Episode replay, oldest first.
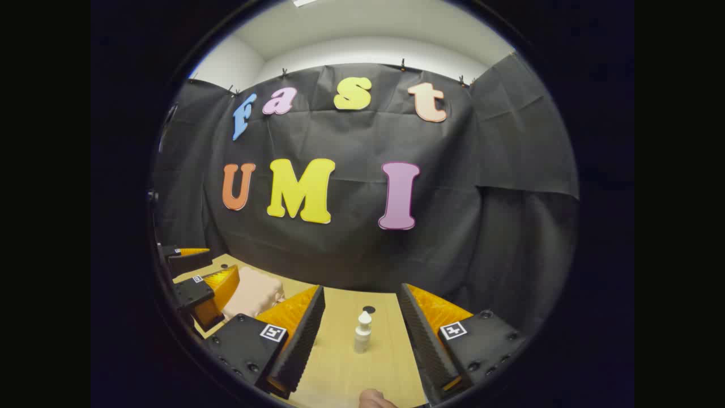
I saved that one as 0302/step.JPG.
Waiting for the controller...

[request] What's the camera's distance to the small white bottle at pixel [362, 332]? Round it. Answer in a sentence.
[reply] The image puts the small white bottle at pixel [362, 332] at a depth of 16 inches.
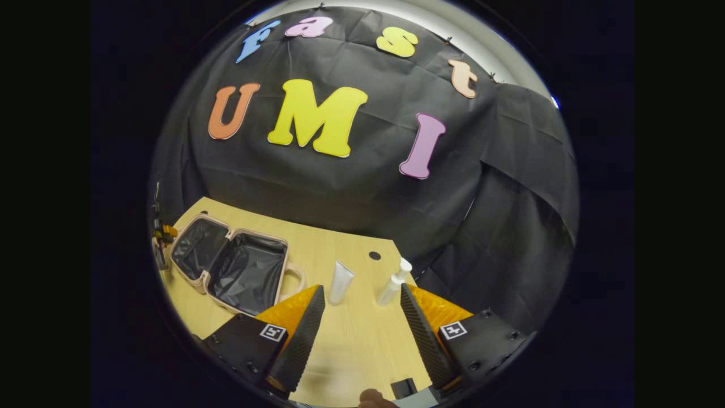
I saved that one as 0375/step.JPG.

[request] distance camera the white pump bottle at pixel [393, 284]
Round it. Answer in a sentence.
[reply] The camera sees the white pump bottle at pixel [393, 284] at a depth of 20 inches.
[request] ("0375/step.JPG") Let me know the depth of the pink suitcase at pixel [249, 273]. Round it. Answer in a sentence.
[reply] The distance between the lens and the pink suitcase at pixel [249, 273] is 18 inches.
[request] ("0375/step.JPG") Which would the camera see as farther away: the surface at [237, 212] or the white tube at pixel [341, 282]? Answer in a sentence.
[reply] Of the surface at [237, 212] and the white tube at pixel [341, 282], the one sitting further away is the surface at [237, 212].
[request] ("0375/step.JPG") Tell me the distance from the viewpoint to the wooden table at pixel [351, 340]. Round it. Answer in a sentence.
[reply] The distance between the lens and the wooden table at pixel [351, 340] is 16 inches.
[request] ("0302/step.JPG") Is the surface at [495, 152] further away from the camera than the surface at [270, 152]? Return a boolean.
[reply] False
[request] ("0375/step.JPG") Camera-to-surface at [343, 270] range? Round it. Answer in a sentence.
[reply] From the lens, the surface at [343, 270] is about 16 inches away.
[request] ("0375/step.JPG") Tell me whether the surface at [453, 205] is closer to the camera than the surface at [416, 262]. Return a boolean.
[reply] True
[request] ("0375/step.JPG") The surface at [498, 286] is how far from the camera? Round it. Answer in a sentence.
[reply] The camera depth at the surface at [498, 286] is 29 inches.
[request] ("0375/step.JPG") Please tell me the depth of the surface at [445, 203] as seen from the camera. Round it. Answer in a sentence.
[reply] Relative to the camera, the surface at [445, 203] sits at a depth of 37 inches.
